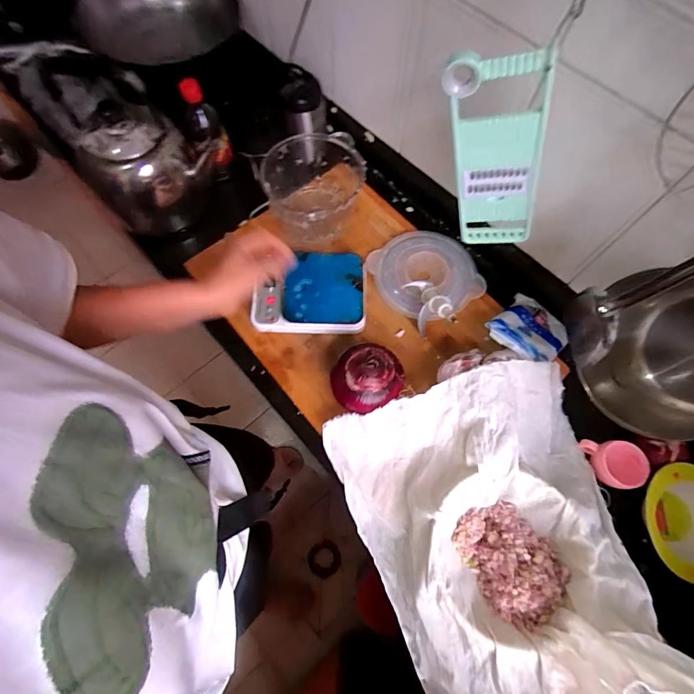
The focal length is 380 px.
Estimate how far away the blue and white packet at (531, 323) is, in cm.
63.3
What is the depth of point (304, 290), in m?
0.648
